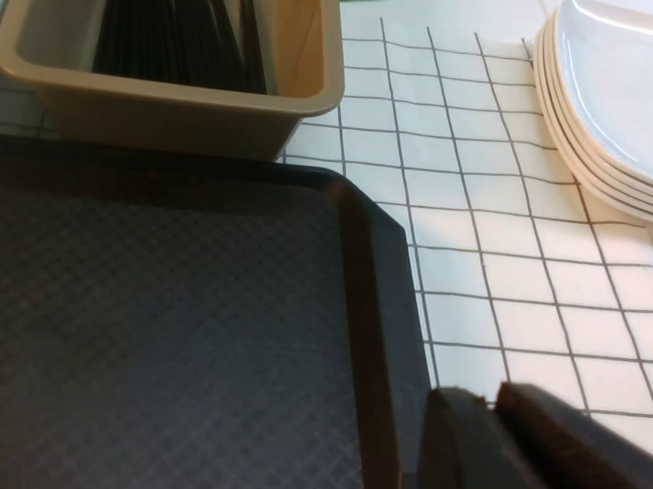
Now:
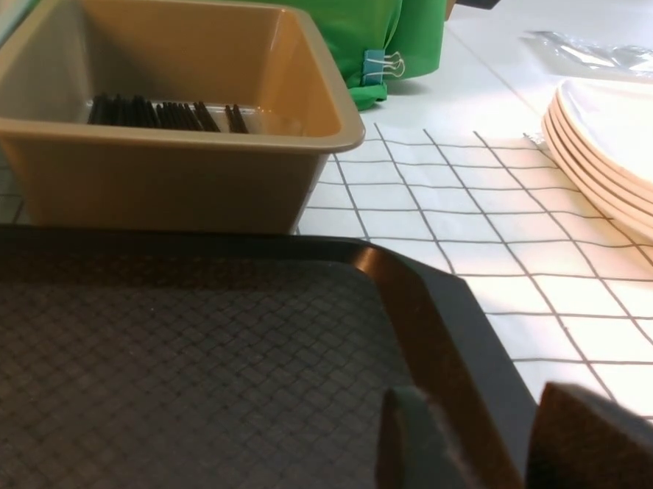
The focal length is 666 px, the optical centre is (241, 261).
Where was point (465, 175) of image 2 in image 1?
[450, 90]
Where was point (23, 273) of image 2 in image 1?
[49, 185]
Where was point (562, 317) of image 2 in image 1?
[485, 255]
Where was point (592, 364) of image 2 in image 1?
[493, 300]
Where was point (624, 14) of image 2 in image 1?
out of view
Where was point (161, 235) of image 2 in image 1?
[164, 157]
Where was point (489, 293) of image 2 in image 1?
[432, 226]
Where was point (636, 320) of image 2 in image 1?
[546, 261]
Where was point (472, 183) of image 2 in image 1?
[453, 101]
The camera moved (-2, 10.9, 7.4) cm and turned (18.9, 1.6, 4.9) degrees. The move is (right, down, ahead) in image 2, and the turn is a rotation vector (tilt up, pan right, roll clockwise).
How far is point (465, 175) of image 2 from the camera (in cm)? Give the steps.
Same point in image 1: (450, 90)
Lens distortion: small
Without the rotation = (450, 90) rotated by (-18.9, -1.6, -4.9) degrees = (418, 298)
Shift in y = 298 - 175 = 123 px
Pixels from centre = 298 - 261 = 37 px
Depth = (focal length · move down - pixels from centre · move ahead) / shift = (666 · 10.9 - 37 · 7.4) / 123 = (7259.4 - 273.8) / 123 = 6985.6 / 123 = 56.8 cm
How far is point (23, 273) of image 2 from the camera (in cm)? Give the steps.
Same point in image 1: (49, 185)
Lens distortion: small
Without the rotation = (49, 185) rotated by (-18.9, -1.6, -4.9) degrees = (28, 426)
Shift in y = 426 - 273 = 153 px
Pixels from centre = 426 - 261 = 165 px
Depth = (focal length · move down - pixels from centre · move ahead) / shift = (666 · 10.9 - 165 · 7.4) / 153 = (7259.4 - 1221) / 153 = 6038.4 / 153 = 39.5 cm
